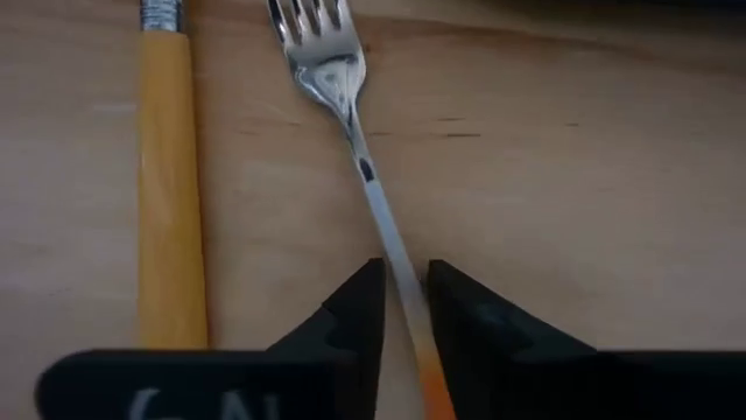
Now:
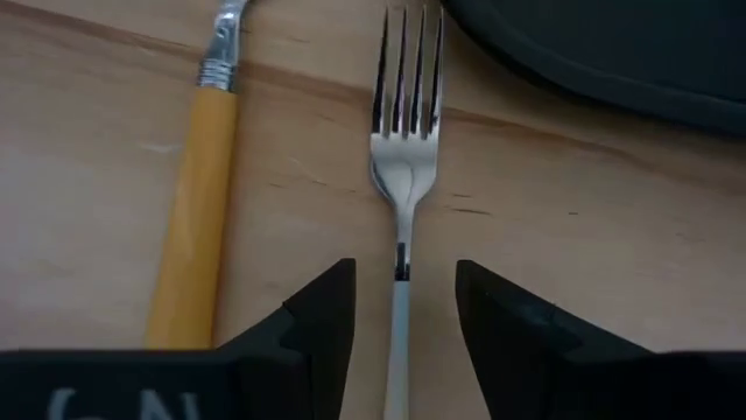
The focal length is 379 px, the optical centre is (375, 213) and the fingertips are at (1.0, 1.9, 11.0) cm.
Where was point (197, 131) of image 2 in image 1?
[151, 82]
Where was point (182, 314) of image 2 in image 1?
[171, 284]
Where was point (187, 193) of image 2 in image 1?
[153, 152]
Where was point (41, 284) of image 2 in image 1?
[26, 266]
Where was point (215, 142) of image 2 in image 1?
[172, 93]
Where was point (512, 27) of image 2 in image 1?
out of view
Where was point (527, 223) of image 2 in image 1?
[522, 141]
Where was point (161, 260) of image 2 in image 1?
[140, 230]
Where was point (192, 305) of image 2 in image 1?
[180, 273]
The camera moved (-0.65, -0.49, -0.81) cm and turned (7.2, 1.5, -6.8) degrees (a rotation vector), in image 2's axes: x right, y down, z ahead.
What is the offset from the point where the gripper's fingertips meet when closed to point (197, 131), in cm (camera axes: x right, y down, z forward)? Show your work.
Match in image 1: (151, 82)
Lens distortion: small
Without the rotation = (151, 82) rotated by (-7.2, -1.5, 6.8) degrees = (160, 107)
Disparity in x = 160 - 197 = -37 px
Pixels from centre = 160 - 375 = -215 px
Depth = (focal length × move right - pixels from centre × move ahead) / disparity = (379 × (-0.65) - (-215) × (-0.81)) / (-37) = (-246.35 - 174.15) / (-37) = -420.5 / (-37) = 11.4 cm
Right of the camera = (x - centre x) × depth / focal length = (197 - 375) × 11.4 / 379 = -5.4 cm
Down from the camera = (y - centre y) × depth / focal length = (131 - 213) × 11.4 / 379 = -2.5 cm
From the fingertips = (right, down, depth) - fingertips = (-5.4, -2.5, 11.4) - (1.0, 1.9, 11.0) = (-6.4, -4.4, 0.4) cm
Between the fingers? no
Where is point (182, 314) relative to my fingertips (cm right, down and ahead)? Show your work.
Match in image 1: (171, 284)
Lens distortion: small
Without the rotation = (171, 284) rotated by (-7.2, -1.5, 6.8) degrees = (142, 309)
Disparity in x = 142 - 182 = -40 px
Pixels from centre = 142 - 375 = -233 px
Depth = (focal length × move right - pixels from centre × move ahead) / disparity = (379 × (-0.65) - (-233) × (-0.81)) / (-40) = (-246.35 - 188.73) / (-40) = -435.08 / (-40) = 10.9 cm
Right of the camera = (x - centre x) × depth / focal length = (182 - 375) × 10.9 / 379 = -5.6 cm
Down from the camera = (y - centre y) × depth / focal length = (314 - 213) × 10.9 / 379 = 2.9 cm
From the fingertips = (right, down, depth) - fingertips = (-5.6, 2.9, 10.9) - (1.0, 1.9, 11.0) = (-6.6, 1.0, -0.1) cm
Between the fingers? no
